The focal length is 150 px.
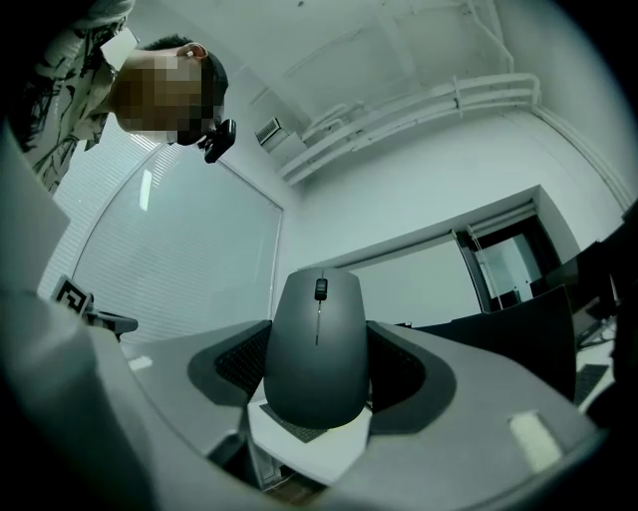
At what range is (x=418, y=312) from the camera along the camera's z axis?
32.67 inches

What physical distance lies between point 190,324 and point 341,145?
184.3 centimetres

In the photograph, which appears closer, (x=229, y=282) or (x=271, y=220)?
(x=229, y=282)

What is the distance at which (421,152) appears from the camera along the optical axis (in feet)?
3.630

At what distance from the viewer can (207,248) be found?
0.790 metres

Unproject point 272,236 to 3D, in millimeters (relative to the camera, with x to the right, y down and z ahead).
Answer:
(-417, -139, 1288)

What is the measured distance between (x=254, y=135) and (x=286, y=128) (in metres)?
0.376

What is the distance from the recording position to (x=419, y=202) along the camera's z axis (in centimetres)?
96.3

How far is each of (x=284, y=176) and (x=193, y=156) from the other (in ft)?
3.260

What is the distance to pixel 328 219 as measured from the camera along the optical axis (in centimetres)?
143.7

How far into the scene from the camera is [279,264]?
1.226m

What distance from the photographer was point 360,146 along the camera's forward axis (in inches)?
50.14

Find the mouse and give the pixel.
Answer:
[316, 344]

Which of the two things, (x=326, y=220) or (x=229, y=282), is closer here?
(x=229, y=282)

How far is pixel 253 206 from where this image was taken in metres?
1.189

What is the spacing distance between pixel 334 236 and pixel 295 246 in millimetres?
415

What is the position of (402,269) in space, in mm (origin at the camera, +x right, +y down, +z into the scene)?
(593, 131, 1004)

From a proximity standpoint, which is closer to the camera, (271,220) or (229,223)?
(229,223)
